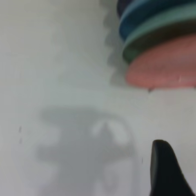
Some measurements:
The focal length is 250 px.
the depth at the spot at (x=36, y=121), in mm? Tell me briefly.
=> Measured from the camera, the spot at (x=36, y=121) is 432 millimetres away.
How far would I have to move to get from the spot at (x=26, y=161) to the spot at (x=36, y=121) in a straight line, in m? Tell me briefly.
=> From the spot at (x=26, y=161) to the spot at (x=36, y=121) it is 0.069 metres.
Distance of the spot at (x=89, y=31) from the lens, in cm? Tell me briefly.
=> The estimated depth of the spot at (x=89, y=31) from the camera is 45.6 centimetres.
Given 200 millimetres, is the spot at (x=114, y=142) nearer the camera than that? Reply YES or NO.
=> NO
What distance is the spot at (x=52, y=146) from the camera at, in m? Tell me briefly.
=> The spot at (x=52, y=146) has a depth from the camera of 0.428 metres.
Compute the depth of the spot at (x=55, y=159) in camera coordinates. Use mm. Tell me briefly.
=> The range from the camera to the spot at (x=55, y=159) is 425 millimetres.
